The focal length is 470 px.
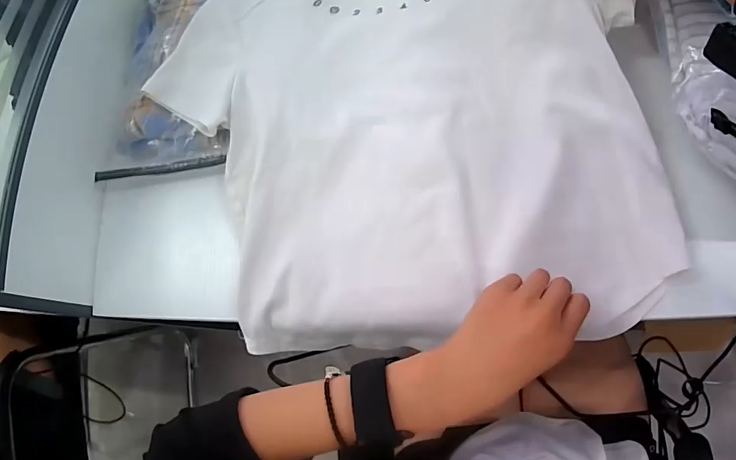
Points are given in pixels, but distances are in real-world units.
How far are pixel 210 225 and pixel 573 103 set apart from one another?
1.158 feet

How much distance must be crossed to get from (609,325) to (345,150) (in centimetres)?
26.6

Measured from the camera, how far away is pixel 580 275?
1.115 feet

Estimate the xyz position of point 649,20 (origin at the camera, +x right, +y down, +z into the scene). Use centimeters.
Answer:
(24.0, -19.3, 32.7)

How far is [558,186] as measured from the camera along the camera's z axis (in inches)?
13.87

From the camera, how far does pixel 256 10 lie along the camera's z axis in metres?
0.44

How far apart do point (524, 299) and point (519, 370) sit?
4.7cm

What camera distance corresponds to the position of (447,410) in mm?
261

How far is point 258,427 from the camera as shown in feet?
0.89

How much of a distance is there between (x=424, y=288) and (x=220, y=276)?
0.678 feet

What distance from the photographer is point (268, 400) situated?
0.28m

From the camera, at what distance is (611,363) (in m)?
0.48

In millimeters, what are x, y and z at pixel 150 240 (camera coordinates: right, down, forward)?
(-232, 7, 459)

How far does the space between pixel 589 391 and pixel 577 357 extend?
42 mm

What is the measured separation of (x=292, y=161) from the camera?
0.40 meters

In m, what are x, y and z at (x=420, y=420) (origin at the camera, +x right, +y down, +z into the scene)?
(0.030, 0.113, 0.262)

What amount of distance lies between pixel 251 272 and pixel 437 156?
0.19m

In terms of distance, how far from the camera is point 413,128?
40.3cm
